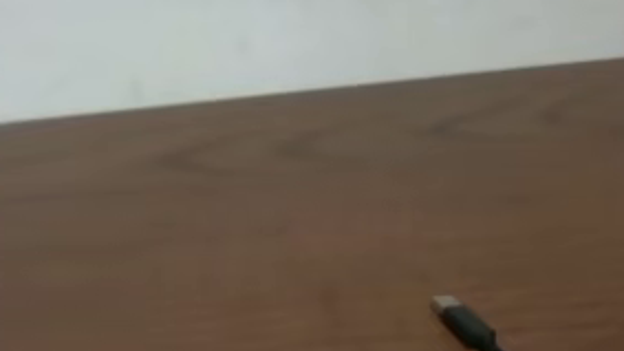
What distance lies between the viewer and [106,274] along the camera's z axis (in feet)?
1.385

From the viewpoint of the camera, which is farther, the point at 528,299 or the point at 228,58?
the point at 228,58

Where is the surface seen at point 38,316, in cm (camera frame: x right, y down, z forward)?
(-13.8, 7.3, 39.6)

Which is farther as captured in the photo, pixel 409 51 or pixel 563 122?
pixel 409 51

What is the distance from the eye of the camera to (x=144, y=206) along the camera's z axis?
18.99 inches

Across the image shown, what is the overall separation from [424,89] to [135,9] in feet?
0.770

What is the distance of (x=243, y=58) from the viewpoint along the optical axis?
599 mm

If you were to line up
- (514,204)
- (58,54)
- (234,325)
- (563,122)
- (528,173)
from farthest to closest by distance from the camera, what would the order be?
(58,54) > (563,122) > (528,173) > (514,204) > (234,325)

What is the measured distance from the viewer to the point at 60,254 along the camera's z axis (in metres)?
0.444

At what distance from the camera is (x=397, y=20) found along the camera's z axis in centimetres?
59.7

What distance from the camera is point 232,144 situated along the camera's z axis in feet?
1.791

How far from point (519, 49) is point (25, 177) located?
1.328 ft

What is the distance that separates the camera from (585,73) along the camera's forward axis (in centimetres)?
61.4

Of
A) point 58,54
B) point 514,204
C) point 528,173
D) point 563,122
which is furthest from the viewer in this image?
point 58,54

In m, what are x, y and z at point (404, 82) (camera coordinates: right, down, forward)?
(0.082, -0.081, 0.622)

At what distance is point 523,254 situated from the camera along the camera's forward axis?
0.398m

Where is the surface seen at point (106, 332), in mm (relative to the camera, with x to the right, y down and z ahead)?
(-101, 79, 379)

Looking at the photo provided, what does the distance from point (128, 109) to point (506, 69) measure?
322 millimetres

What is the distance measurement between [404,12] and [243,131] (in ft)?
0.545

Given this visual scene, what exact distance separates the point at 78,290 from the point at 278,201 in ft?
0.423

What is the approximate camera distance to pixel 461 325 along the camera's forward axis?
0.343 meters

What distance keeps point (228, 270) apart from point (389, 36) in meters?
0.277

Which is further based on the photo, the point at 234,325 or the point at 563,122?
the point at 563,122
